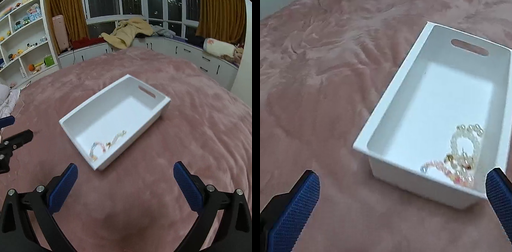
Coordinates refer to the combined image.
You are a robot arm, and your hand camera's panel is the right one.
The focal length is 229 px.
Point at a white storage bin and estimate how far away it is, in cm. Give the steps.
Pixel: (395, 96)
Edge pixels: (385, 90), (510, 140)
Apparent span = sqrt((510 - 385)**2 + (140 - 90)**2) = 135 px
True span ~ 18.3 cm
Depth = focal length * true span / apparent span = 229 * 18.3 / 135 = 31.0 cm
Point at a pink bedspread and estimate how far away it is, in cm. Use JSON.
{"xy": [287, 84], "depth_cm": 46.4}
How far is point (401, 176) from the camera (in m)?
0.28
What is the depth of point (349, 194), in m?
0.32
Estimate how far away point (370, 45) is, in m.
0.52
